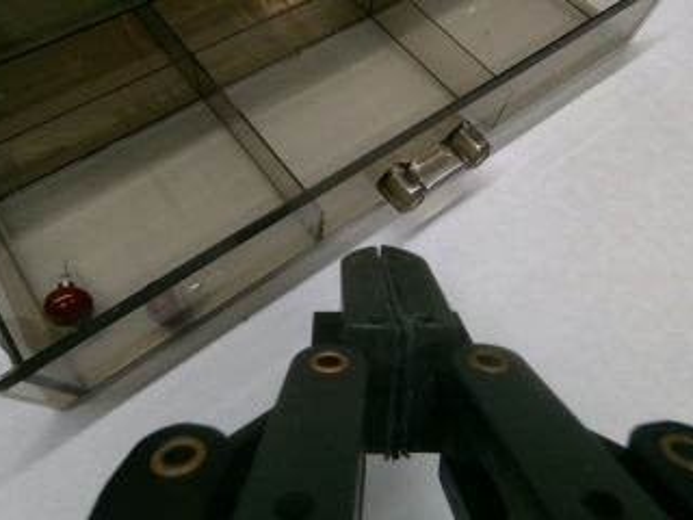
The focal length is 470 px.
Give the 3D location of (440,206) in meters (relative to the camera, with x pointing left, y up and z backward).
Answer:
(-0.029, 0.016, -0.146)

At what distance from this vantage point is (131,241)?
0.133 meters

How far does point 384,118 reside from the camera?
0.159 meters

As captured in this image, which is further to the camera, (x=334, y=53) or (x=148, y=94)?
(x=334, y=53)

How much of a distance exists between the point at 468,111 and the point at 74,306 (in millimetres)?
115

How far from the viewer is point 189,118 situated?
0.500 feet

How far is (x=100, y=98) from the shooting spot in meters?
0.134

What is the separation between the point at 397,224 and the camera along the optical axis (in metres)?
0.142

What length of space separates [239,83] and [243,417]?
110 mm

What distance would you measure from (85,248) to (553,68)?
15.1cm

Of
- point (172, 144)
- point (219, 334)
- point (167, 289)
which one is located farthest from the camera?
point (172, 144)

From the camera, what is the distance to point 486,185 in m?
0.151

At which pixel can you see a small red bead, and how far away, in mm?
[68, 304], 112 mm

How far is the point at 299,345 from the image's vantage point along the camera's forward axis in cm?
12.4

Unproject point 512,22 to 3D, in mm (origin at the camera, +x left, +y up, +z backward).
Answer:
(-64, 92, -184)

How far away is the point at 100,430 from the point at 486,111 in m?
0.135

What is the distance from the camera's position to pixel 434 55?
6.79 inches

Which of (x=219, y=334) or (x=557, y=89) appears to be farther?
(x=557, y=89)
